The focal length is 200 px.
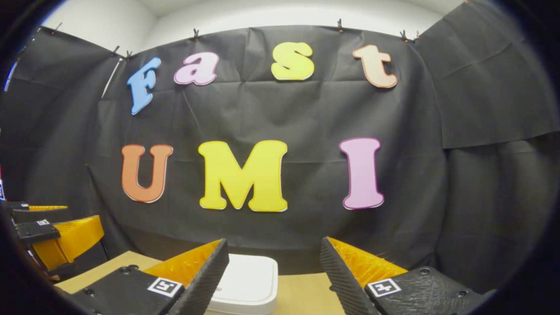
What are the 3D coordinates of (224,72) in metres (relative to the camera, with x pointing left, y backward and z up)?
(0.258, -0.786, 0.454)

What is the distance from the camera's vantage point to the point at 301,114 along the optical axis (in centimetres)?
74.1

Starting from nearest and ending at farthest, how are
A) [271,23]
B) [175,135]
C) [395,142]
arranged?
[395,142]
[175,135]
[271,23]

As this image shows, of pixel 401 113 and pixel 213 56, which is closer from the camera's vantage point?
pixel 401 113

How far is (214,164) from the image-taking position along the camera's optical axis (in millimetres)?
721

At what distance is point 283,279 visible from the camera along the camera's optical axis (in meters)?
0.65

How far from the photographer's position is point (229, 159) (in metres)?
0.72

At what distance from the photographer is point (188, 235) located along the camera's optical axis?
67.2cm

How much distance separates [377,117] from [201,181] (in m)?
0.76

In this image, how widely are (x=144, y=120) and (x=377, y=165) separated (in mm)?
1076

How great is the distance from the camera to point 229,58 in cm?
79.5

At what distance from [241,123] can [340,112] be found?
39.8 centimetres

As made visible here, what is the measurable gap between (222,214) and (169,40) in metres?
1.27

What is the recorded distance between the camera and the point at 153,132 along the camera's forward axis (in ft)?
2.46

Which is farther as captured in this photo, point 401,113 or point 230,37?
point 230,37

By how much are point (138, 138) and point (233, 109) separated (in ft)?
1.70

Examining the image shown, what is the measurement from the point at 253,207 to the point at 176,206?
1.092 ft

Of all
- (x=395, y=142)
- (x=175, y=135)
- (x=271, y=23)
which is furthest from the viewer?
(x=271, y=23)

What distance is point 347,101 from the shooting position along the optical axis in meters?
0.71

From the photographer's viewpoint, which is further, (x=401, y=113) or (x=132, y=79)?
(x=132, y=79)

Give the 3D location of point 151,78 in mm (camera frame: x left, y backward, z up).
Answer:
(710, -791, 499)

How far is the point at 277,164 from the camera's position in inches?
28.06

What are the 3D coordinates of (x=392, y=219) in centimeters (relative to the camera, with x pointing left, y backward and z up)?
(-45.7, -64.2, -28.4)
